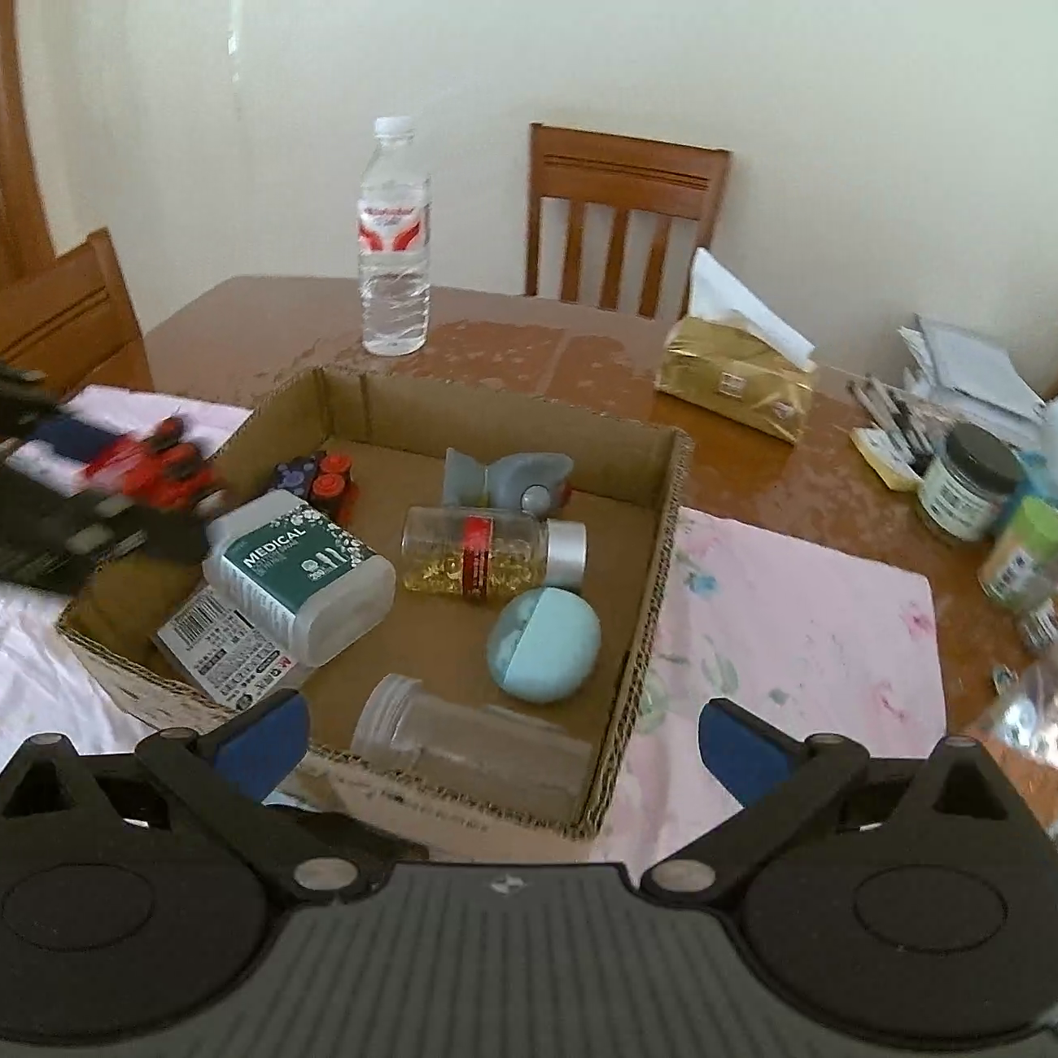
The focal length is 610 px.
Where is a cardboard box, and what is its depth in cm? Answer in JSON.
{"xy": [397, 427], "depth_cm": 40.0}
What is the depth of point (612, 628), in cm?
31.2
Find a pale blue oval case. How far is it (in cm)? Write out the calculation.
Pixel: (542, 648)
Opposite edges: (496, 621), (592, 669)
Apparent size = √((592 - 496)² + (669 - 621)²) = 107 px
Real size ≈ 5.0 cm
Distance from the camera = focal length · real size / apparent size = 610 · 5.0 / 107 = 28.5 cm
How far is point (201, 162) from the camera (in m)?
1.175
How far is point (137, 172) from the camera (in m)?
1.215
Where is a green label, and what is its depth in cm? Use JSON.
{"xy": [293, 556], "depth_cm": 27.1}
